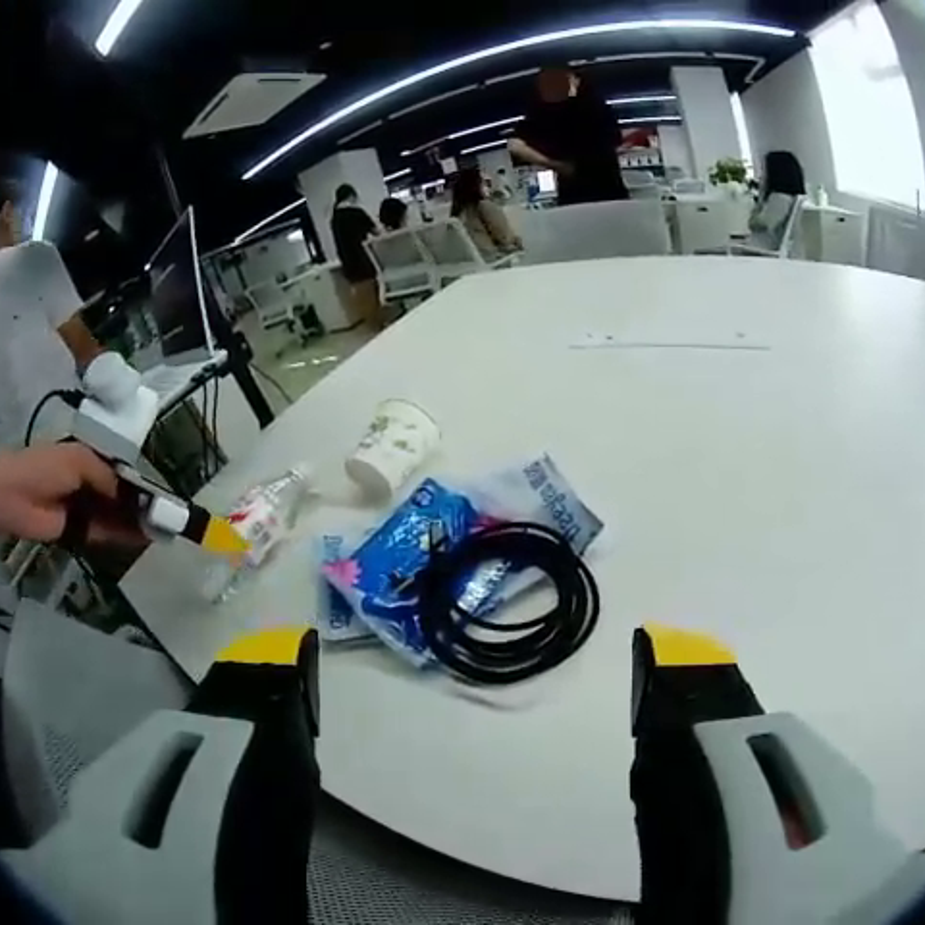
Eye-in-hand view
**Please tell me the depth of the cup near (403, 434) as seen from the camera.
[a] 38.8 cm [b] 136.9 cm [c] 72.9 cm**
a

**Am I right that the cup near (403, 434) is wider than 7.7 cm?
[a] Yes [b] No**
b

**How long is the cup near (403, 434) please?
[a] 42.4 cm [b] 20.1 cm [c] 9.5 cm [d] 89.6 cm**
c

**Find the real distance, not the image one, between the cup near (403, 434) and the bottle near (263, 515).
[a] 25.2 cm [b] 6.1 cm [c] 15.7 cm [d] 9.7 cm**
c

